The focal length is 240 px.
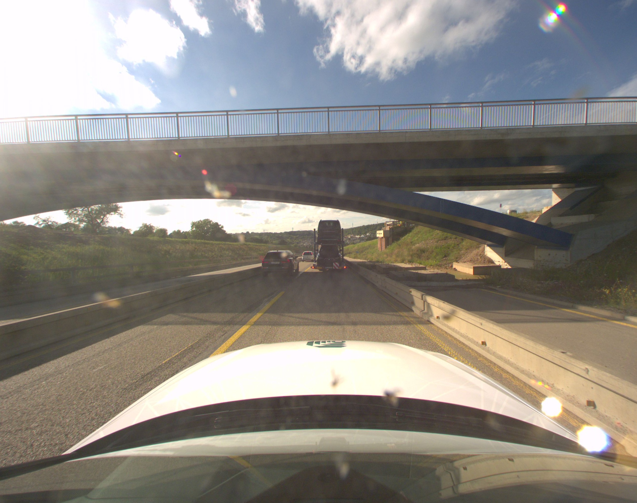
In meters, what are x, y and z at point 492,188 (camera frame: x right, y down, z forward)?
(14.85, -5.31, 20.91)

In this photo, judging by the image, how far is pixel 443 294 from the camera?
26.3ft

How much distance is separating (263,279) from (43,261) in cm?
4657

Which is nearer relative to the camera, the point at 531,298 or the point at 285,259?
the point at 531,298

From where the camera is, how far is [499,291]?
821 centimetres

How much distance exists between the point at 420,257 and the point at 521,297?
2169 cm

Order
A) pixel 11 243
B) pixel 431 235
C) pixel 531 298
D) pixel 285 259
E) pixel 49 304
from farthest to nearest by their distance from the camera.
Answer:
pixel 11 243
pixel 431 235
pixel 285 259
pixel 49 304
pixel 531 298

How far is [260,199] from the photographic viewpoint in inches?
819

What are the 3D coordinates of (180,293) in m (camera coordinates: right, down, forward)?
(-4.62, 1.39, 7.71)

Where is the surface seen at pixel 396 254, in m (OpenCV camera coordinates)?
(8.81, 0.46, 28.50)

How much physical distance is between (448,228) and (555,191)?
13351 mm

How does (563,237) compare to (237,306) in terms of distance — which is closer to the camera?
(237,306)

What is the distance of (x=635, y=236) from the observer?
41.9 feet

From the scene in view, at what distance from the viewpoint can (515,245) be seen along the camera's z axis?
754 inches

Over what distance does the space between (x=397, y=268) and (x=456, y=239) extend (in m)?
12.0

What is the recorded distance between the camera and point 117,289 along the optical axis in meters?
12.1

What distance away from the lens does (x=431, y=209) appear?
14.2 metres

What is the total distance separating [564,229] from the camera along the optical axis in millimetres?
15278

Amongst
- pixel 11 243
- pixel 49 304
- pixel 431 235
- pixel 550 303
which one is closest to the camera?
pixel 550 303

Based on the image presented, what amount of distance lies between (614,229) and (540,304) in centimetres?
1407

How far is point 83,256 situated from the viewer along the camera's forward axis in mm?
43718

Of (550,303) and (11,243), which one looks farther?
(11,243)

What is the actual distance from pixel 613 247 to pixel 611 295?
438 inches
